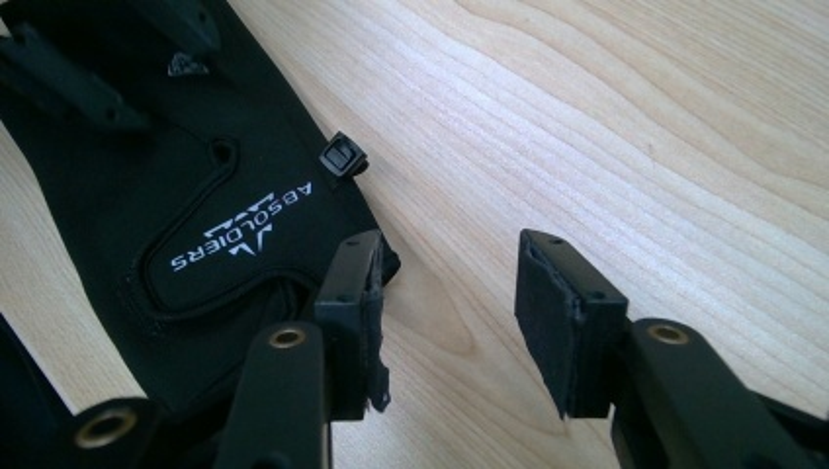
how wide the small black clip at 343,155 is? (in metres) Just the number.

0.015

